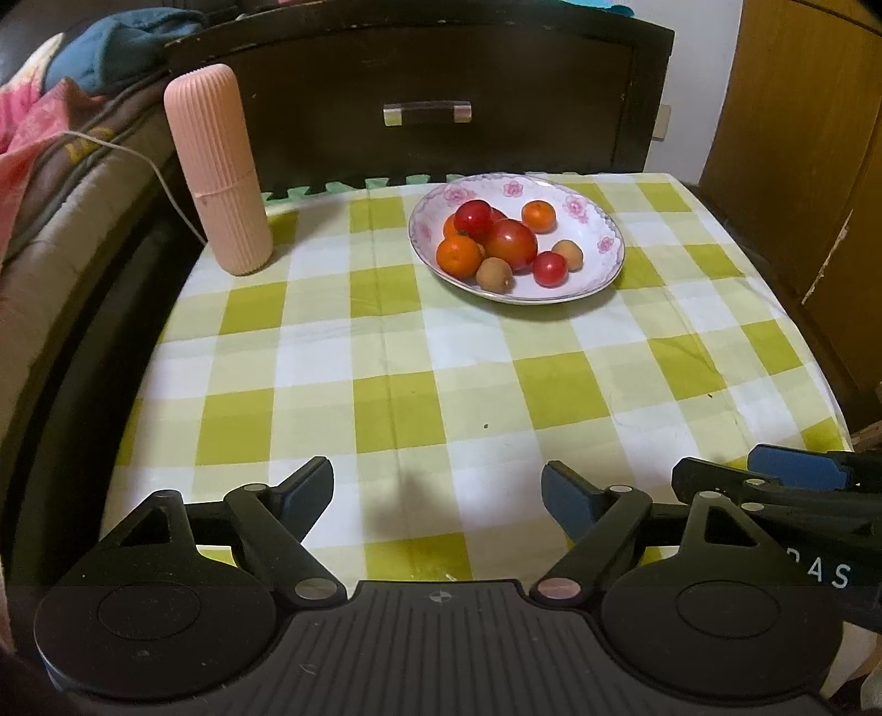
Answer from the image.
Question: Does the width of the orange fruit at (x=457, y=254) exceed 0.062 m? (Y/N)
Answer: N

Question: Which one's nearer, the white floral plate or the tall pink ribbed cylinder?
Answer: The tall pink ribbed cylinder

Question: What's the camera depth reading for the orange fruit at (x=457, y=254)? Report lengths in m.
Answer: Approx. 0.291 m

